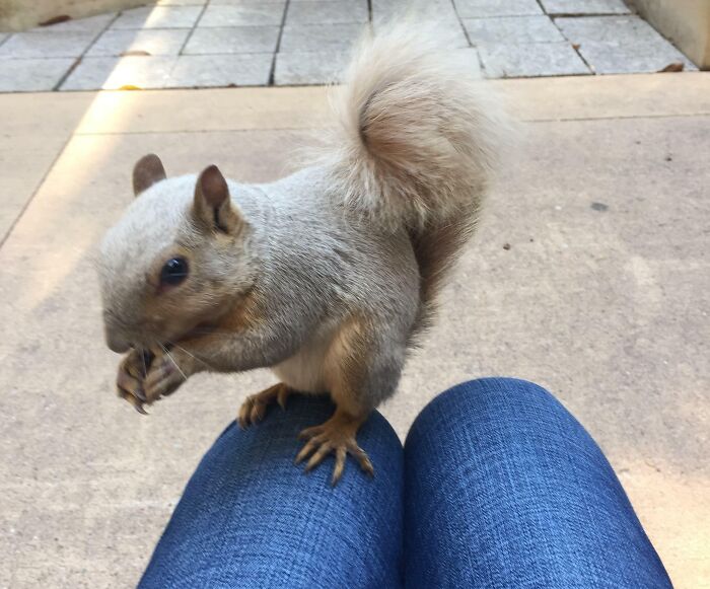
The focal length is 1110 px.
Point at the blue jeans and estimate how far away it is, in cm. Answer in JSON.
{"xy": [416, 504], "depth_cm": 72.8}
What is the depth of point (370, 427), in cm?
75.1
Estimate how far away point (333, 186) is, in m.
0.688
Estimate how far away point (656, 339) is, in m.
1.087
